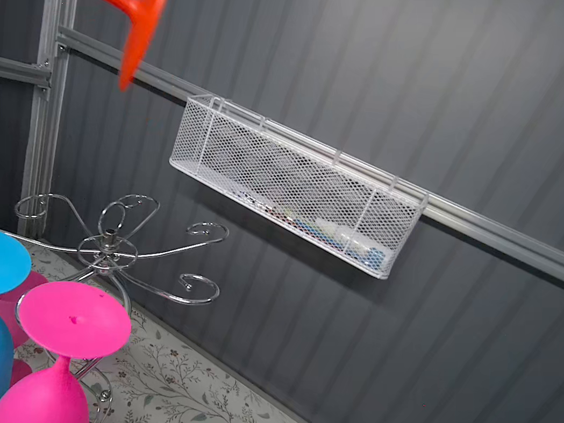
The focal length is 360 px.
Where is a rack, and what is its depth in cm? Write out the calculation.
Location: (290, 178)
Edge pixels: (180, 123), (406, 238)
Size in pixels = √((406 − 180)² + (238 − 123)²) = 254 px
Physical size ≈ 37.9 cm
Depth = focal length × physical size / size in pixels = 360 × 37.9 / 254 = 53.7 cm
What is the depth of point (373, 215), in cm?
49.5
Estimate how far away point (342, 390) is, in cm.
70.8
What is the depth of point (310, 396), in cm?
74.4
